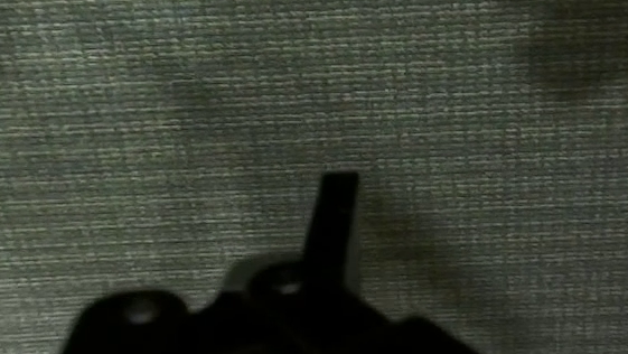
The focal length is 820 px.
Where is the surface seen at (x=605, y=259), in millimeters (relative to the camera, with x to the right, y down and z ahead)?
(354, 102, 971)

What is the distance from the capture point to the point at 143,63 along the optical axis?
0.909 metres

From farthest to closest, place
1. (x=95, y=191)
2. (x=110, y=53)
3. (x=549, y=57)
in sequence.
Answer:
(x=95, y=191)
(x=110, y=53)
(x=549, y=57)

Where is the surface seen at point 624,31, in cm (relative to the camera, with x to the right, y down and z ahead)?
(32.5, -15.2, 82.1)

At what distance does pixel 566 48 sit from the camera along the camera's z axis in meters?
0.840

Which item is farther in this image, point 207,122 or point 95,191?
point 95,191

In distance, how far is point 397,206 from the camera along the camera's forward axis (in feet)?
3.169

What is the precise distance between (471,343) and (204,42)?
20.05 inches

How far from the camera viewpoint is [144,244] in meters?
1.035

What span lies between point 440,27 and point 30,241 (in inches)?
22.02

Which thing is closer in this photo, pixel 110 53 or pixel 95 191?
pixel 110 53

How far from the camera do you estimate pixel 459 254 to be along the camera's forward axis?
99.1cm

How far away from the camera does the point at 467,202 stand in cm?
95.1

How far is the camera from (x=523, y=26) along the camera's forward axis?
0.833 m

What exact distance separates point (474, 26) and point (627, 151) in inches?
9.22

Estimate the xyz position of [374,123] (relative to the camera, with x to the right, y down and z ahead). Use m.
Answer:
(0.068, -0.059, 0.914)

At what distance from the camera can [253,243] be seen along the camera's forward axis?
3.340ft

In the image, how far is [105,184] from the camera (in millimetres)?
995

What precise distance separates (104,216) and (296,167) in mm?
239

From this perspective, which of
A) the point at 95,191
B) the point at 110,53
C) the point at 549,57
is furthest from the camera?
the point at 95,191

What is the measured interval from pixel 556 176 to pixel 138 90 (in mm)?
477

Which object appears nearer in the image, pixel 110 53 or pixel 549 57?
pixel 549 57

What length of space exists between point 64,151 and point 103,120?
0.065 metres
